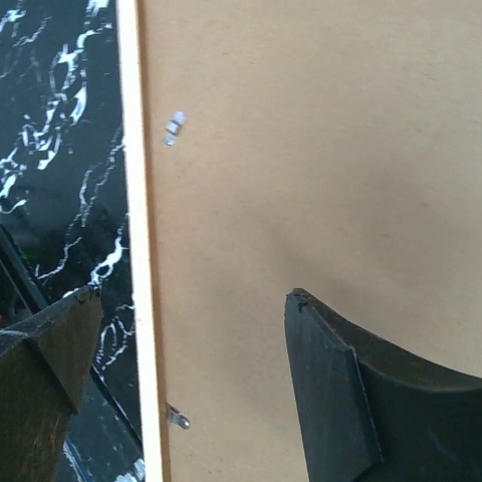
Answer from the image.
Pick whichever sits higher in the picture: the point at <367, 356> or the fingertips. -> the fingertips
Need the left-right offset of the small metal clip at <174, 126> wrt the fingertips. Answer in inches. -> left 0.5 in
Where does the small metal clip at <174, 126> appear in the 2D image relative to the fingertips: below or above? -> above
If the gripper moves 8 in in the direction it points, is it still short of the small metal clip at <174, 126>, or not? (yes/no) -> no
